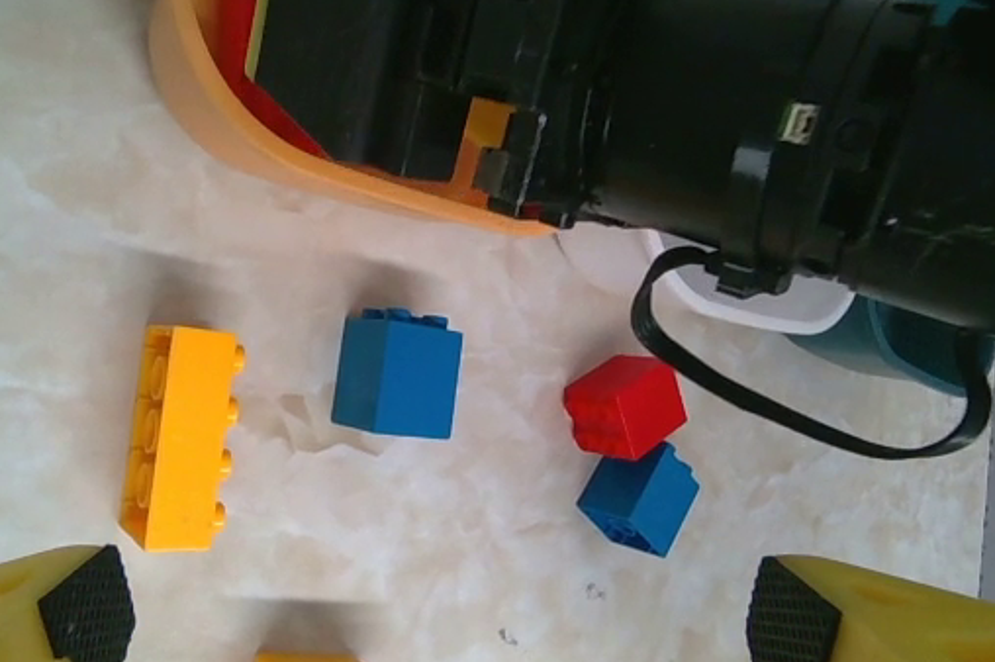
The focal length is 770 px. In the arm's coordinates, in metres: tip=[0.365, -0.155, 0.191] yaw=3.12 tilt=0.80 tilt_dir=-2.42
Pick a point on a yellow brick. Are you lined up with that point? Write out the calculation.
Yellow brick: at (187, 435)
Going straight down, the gripper lands at: (93, 441)
Offset right in the picture ≈ 0.018 m
Offset up in the picture ≈ 0.003 m
Picture right, in the arm's axes = (cos(yaw), sin(yaw)) = (cos(3.12), sin(3.12)) = (-1.000, 0.022)
Picture up, in the arm's axes = (-sin(yaw), cos(yaw)) = (-0.022, -1.000)
Move = offset right × picture right + offset up × picture up = 0.018 × (-1.000, 0.022) + 0.003 × (-0.022, -1.000) = (-0.018, -0.003) m
Target = tip + move = (0.365, -0.155) + (-0.018, -0.003) = (0.347, -0.158) m
Distance to move = √((-0.018)² + (-0.003)²) = 0.018 m
Lined up (within 0.02 m)? 0.018 < 0.02, so yes
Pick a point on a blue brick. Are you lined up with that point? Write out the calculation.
Blue brick: at (398, 375)
Going straight down, the gripper lands at: (93, 441)
Offset right in the picture ≈ 0.089 m
Offset up in the picture ≈ 0.020 m
Picture right, in the arm's axes = (cos(yaw), sin(yaw)) = (cos(3.12), sin(3.12)) = (-1.000, 0.022)
Picture up, in the arm's axes = (-sin(yaw), cos(yaw)) = (-0.022, -1.000)
Move = offset right × picture right + offset up × picture up = 0.089 × (-1.000, 0.022) + 0.020 × (-0.022, -1.000) = (-0.089, -0.018) m
Target = tip + move = (0.365, -0.155) + (-0.089, -0.018) = (0.276, -0.173) m
Distance to move = √((-0.089)² + (-0.018)²) = 0.091 m
Lined up (within 0.02 m)? 0.091 ≥ 0.02, so no
